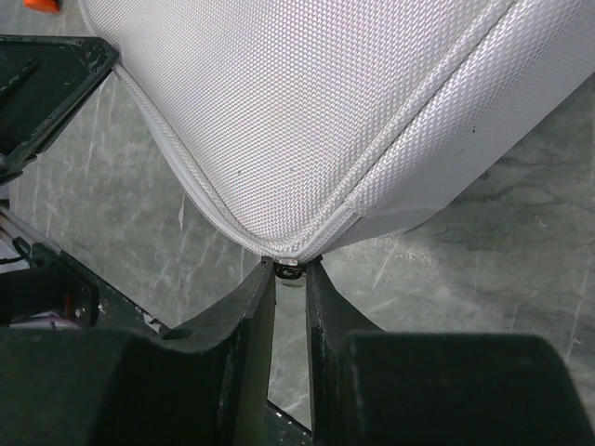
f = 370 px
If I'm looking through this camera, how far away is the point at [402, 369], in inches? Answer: 1.2 in
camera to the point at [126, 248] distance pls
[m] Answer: 0.393 m
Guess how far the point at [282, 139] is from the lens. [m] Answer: 0.128 m
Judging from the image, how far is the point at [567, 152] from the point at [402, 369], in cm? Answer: 16.3 cm
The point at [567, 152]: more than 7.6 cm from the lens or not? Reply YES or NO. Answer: YES
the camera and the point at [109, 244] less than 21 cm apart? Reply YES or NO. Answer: NO
